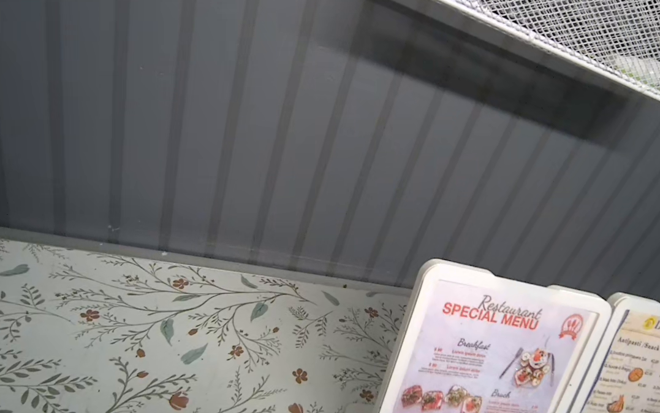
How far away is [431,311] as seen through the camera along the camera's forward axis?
0.883 ft

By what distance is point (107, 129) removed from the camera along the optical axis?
1.543 feet

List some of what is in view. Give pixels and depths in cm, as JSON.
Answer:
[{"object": "lavender special menu", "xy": [474, 406], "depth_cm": 29.7}]

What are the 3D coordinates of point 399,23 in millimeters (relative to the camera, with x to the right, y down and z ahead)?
(78, -183, 449)

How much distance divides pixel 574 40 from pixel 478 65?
5.50 inches

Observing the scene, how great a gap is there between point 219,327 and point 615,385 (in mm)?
388

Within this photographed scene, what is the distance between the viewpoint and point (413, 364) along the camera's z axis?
278 mm

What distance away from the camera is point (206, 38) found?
0.44m

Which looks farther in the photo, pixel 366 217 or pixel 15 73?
pixel 366 217

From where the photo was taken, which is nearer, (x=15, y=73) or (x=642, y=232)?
(x=15, y=73)

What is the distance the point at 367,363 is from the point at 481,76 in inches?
13.60

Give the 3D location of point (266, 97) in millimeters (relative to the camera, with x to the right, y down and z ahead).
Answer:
(-66, -110, 472)

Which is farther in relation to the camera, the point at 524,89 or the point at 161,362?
the point at 524,89

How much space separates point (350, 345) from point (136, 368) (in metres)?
0.22

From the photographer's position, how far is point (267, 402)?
15.47 inches

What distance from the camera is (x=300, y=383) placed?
0.42 meters

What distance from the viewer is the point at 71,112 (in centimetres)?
45.8

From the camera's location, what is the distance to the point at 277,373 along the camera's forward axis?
42.2cm
